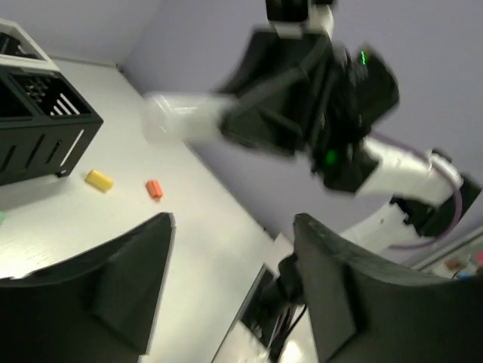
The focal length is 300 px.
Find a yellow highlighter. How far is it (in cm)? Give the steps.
Location: (101, 181)
Edge pixels: (88, 174), (111, 188)
Size in pixels = √((111 − 88)² + (188 − 174)²) = 27 px
Real size ≈ 4.5 cm
Depth = focal length × real size / size in pixels = 300 × 4.5 / 27 = 50.0 cm
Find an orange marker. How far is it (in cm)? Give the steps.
Location: (153, 187)
Edge pixels: (150, 181), (159, 199)
Size in pixels = √((159 − 150)² + (199 − 181)²) = 20 px
Real size ≈ 4.4 cm
Depth = focal length × real size / size in pixels = 300 × 4.4 / 20 = 66.0 cm
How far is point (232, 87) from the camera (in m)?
0.205
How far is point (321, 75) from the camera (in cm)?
22.5
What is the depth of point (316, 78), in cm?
22.1
